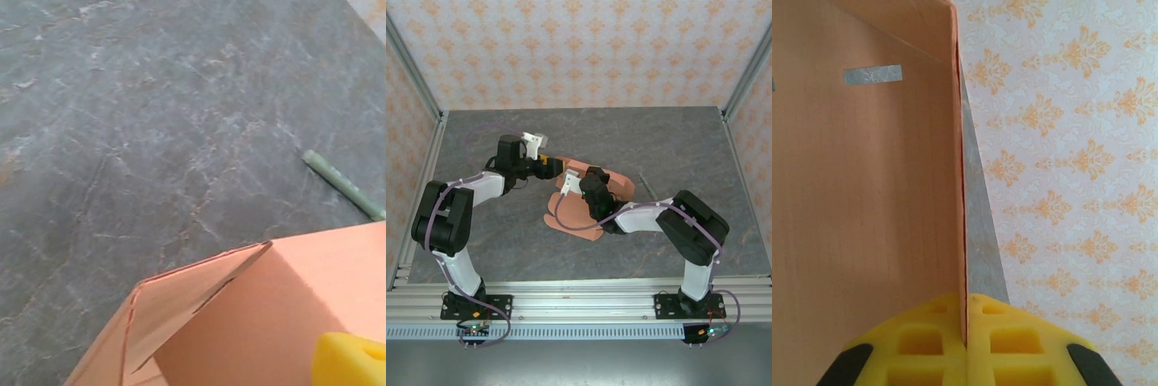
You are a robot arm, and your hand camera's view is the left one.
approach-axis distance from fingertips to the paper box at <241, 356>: 0.6 in
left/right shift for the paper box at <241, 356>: 0.9 in to the right
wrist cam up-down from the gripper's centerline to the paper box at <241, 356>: 0.6 in down
